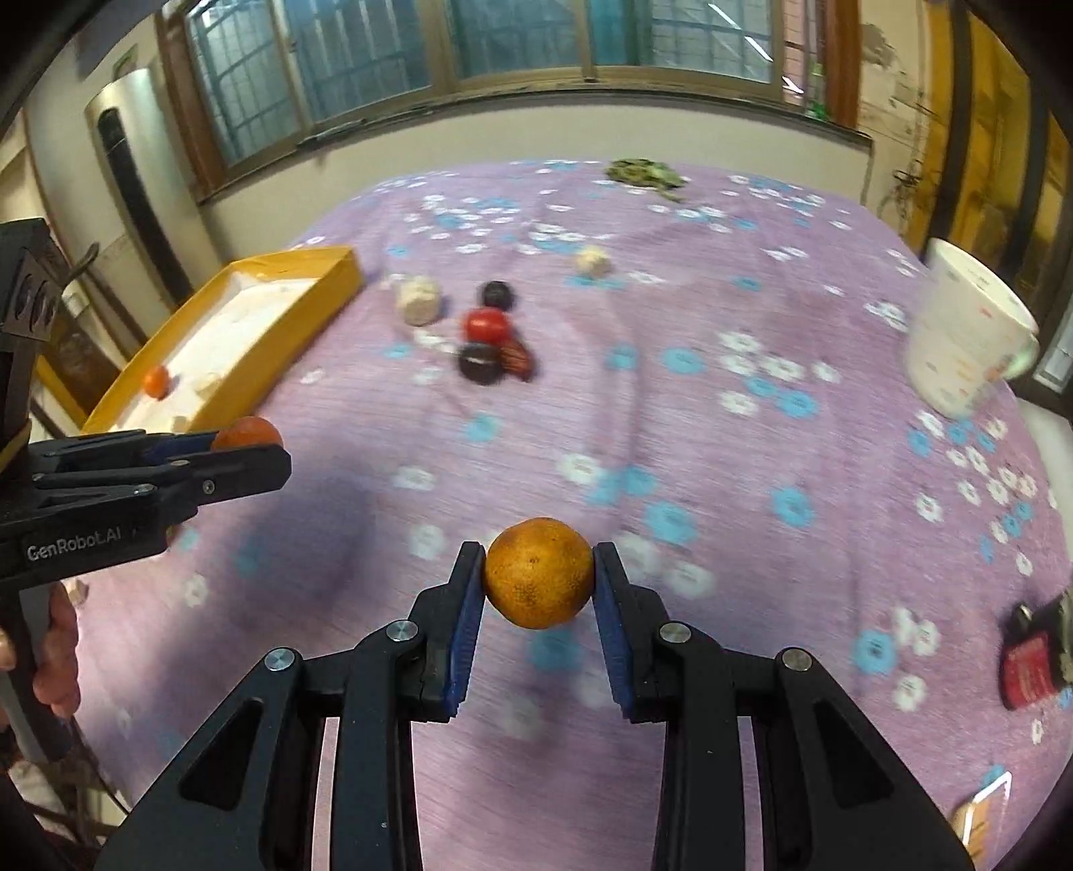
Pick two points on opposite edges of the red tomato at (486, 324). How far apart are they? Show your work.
Real size ~ 3.0 cm
Opposite edges: (463, 321), (511, 328)
Apparent size = sqrt((511 - 463)**2 + (328 - 321)**2) = 49 px
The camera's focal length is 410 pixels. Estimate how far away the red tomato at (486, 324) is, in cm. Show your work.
Depth = focal length * real size / apparent size = 410 * 3.0 / 49 = 25.1 cm
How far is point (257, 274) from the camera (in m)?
0.384
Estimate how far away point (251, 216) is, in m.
1.322
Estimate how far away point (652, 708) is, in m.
0.061
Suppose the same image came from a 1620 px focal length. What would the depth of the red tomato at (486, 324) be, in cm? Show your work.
Depth = focal length * real size / apparent size = 1620 * 3.0 / 49 = 99.2 cm
